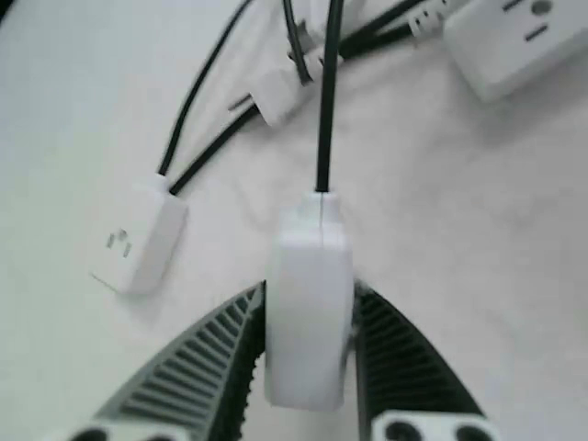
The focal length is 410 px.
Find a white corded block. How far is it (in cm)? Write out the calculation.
Position in the image: (309, 289)
Edge pixels: (265, 301), (353, 301)
Size in pixels = 353 − 265 = 88 px
True size ≈ 2.3 cm
Depth = focal length × true size / size in pixels = 410 × 2.3 / 88 = 10.7 cm
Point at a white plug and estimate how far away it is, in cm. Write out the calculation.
Position in the image: (135, 247)
Edge pixels: (116, 290), (165, 178)
Size in pixels = √((165 − 116)² + (290 − 178)²) = 122 px
True size ≈ 5.7 cm
Depth = focal length × true size / size in pixels = 410 × 5.7 / 122 = 19.2 cm
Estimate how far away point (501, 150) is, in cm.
13.1
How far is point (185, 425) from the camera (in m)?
0.08
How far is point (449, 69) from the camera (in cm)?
14.2
